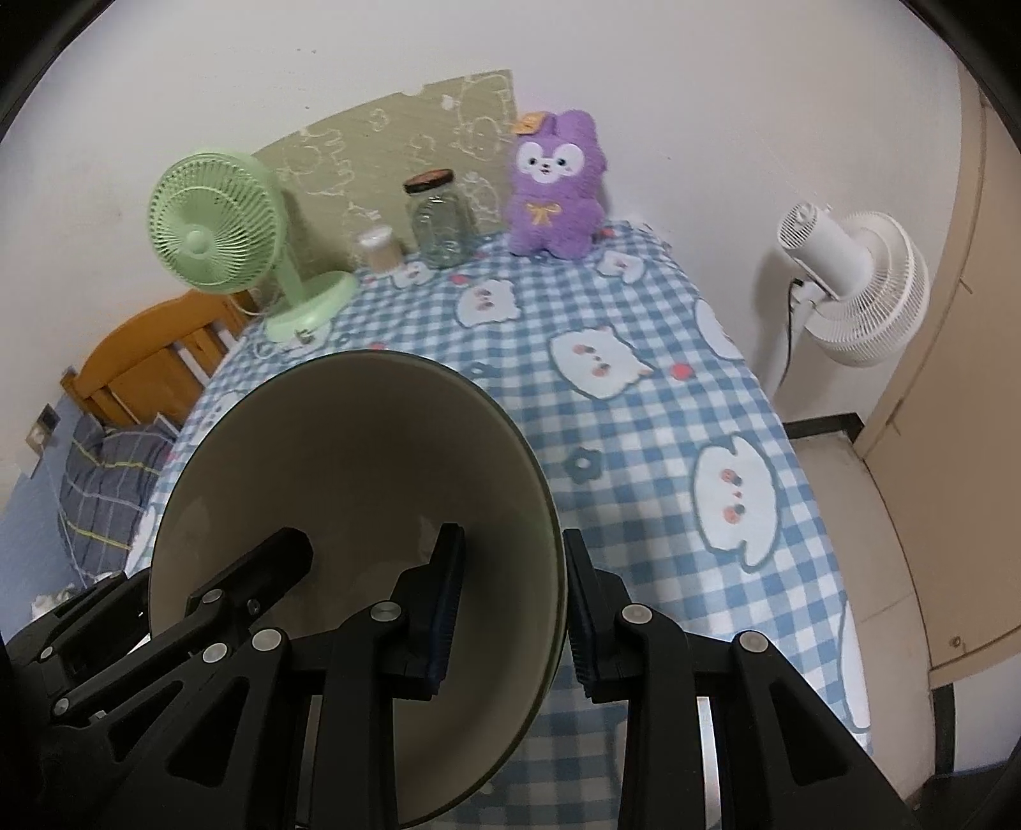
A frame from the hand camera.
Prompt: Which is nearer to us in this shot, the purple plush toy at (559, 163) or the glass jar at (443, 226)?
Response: purple plush toy

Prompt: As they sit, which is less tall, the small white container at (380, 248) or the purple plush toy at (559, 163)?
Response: small white container

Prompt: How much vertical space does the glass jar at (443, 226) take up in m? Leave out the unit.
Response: 0.132

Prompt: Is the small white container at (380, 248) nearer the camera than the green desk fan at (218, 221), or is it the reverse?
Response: green desk fan

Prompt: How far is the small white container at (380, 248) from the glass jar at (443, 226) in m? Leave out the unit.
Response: 0.110

